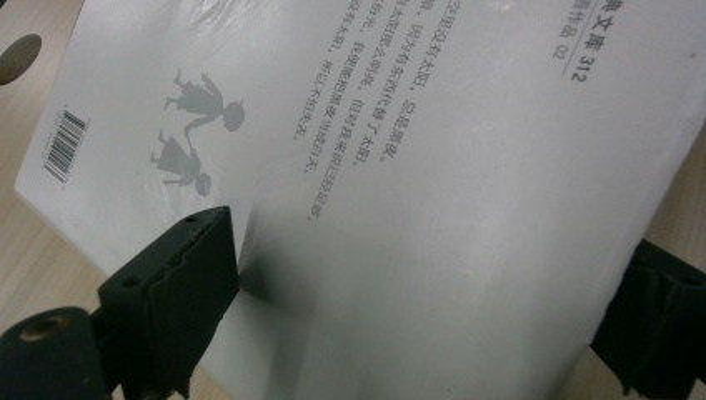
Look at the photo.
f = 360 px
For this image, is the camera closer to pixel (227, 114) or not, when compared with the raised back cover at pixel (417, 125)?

no

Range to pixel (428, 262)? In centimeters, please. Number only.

6.9

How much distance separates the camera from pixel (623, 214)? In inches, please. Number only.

2.4

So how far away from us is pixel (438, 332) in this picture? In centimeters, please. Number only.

6.7

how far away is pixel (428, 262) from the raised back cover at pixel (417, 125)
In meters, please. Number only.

0.028

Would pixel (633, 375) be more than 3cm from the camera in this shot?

yes

